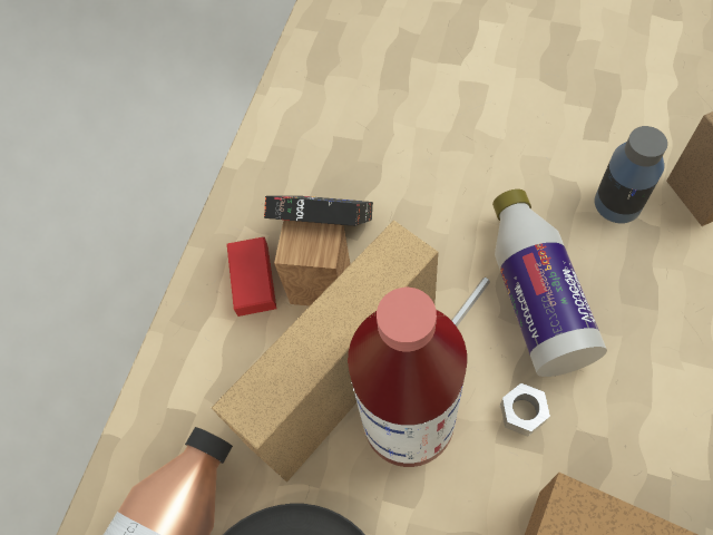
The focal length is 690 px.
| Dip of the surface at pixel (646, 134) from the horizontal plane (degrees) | 0 degrees |
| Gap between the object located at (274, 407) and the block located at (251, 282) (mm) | 63 millimeters |
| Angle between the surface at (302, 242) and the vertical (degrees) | 90 degrees |
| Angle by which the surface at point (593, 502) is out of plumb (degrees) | 90 degrees |
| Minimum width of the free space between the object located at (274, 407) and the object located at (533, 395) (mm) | 86 millimeters |
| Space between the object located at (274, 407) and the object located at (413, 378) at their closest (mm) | 5 millimeters |
